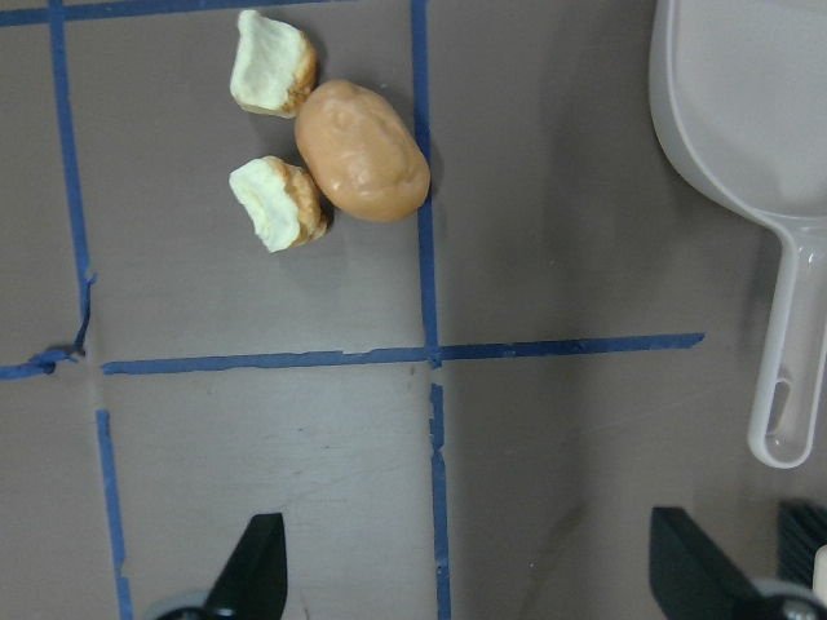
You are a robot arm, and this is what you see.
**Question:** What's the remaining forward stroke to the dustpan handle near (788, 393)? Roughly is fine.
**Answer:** 0.18 m

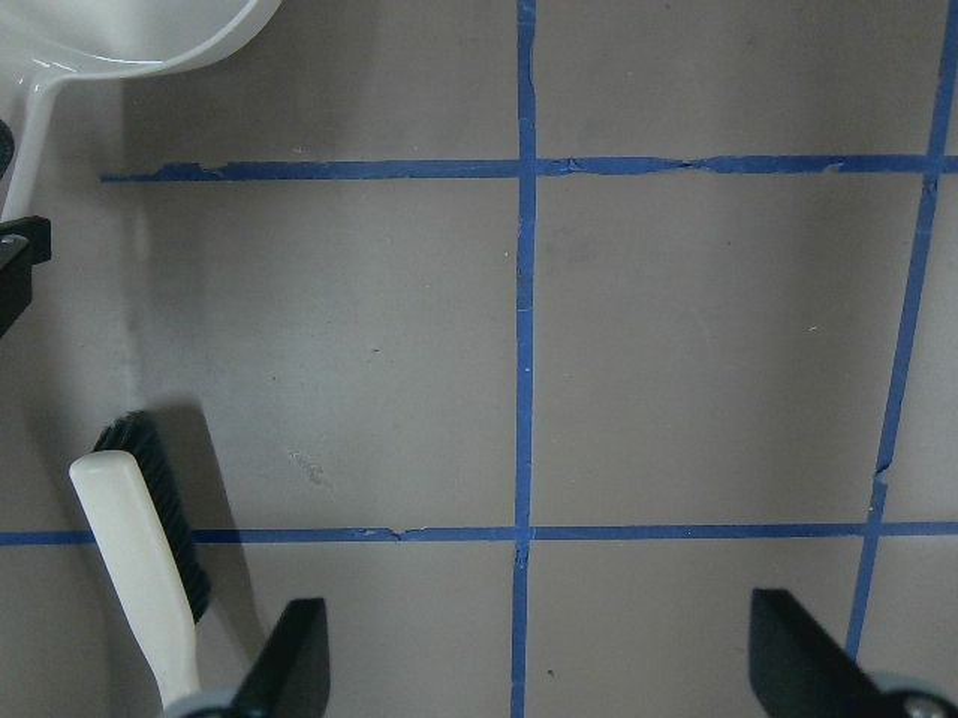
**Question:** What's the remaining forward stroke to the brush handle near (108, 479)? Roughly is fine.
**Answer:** 0.23 m

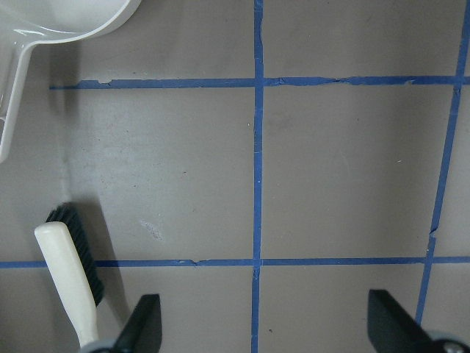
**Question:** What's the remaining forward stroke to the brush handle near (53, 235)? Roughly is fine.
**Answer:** 0.23 m

